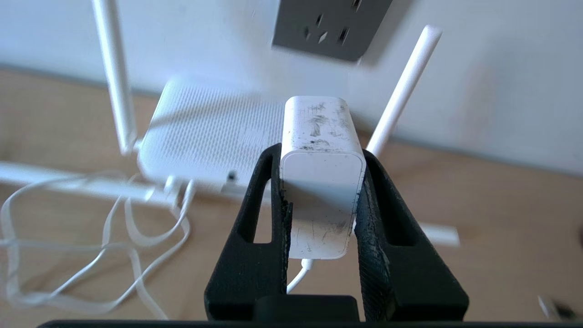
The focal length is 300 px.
pixel 481,300 depth from viewpoint (mm) = 327
the dark grey wall socket at pixel 330,27 depth from viewpoint (mm) = 261
the adapter at pixel 319,182 depth from viewpoint (mm) = 105
the router at pixel 209,136 depth from viewpoint (mm) = 302
pixel 531,149 depth from viewpoint (mm) = 398
pixel 393,304 depth from viewpoint (mm) = 68
